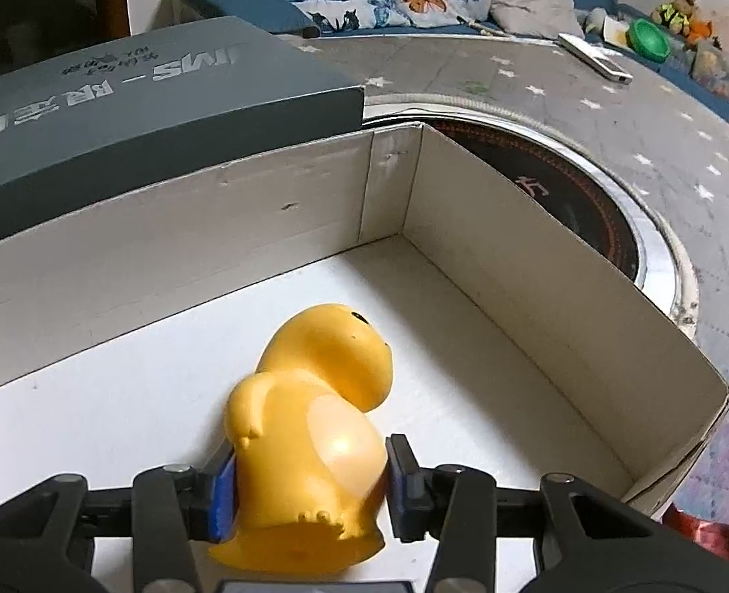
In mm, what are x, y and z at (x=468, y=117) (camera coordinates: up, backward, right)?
(153, -403, 91)

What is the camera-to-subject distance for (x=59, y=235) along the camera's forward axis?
153 millimetres

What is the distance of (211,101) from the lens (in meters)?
0.221

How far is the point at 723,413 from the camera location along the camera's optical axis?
4.97 inches

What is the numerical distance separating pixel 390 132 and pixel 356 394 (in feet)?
0.399

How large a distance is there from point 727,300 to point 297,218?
28.7 cm

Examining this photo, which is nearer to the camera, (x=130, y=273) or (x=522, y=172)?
(x=130, y=273)

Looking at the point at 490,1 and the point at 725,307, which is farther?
the point at 490,1

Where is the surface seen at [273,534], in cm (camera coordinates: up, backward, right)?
(-5.7, -10.8, -2.1)

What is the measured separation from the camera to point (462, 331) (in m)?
0.223

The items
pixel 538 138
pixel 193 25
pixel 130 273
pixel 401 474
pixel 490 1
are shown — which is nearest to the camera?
pixel 401 474

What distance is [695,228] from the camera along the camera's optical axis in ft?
1.092

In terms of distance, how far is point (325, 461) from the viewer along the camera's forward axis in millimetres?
116

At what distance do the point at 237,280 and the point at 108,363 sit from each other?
0.069 metres

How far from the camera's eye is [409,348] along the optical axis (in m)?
0.213

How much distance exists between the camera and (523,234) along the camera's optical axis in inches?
7.78

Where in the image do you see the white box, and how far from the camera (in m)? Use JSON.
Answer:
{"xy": [145, 257], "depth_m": 0.183}

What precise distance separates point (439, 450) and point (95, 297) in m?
0.147
